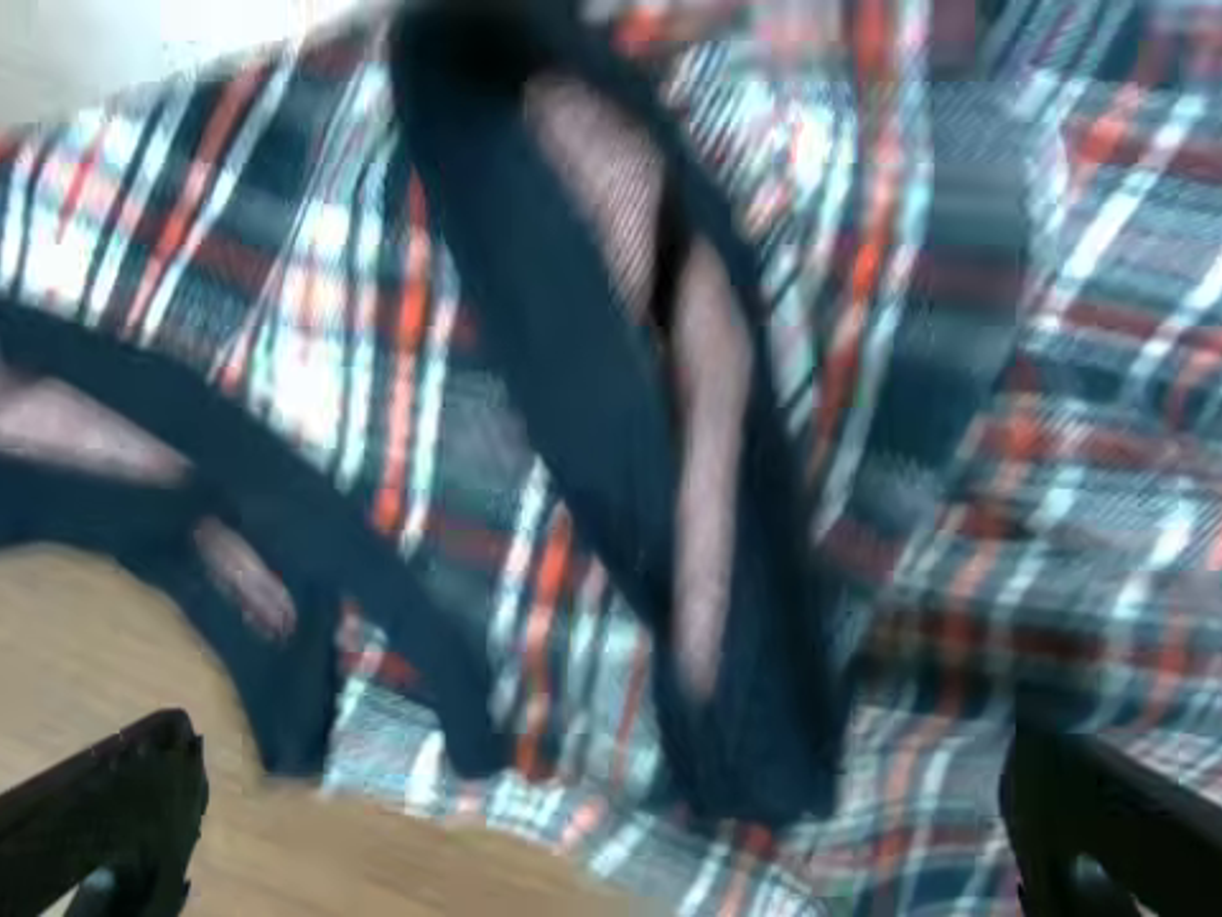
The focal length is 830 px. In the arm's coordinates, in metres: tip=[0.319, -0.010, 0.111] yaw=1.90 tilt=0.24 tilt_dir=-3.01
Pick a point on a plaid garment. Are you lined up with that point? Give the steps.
Plaid garment: at (1149, 576)
Going straight down, the gripper lands at: (590, 570)
Offset right in the image ≈ 0.135 m
Offset up in the image ≈ -0.017 m
Image right, in the arm's axes = (cos(yaw), sin(yaw)) = (cos(1.90), sin(1.90)) = (-0.323, 0.946)
Image up, in the arm's axes = (-sin(yaw), cos(yaw)) = (-0.946, -0.323)
Move = offset right · image right + offset up · image up = 0.135 · (-0.323, 0.946) + (-0.017) · (-0.946, -0.323) = (-0.028, 0.133) m
Target = tip + move = (0.319, -0.010) + (-0.028, 0.133) = (0.291, 0.123) m
Distance to move = √((-0.028)² + 0.133²) = 0.136 m
Lined up (within 0.02 m)? 0.136 ≥ 0.02, so no
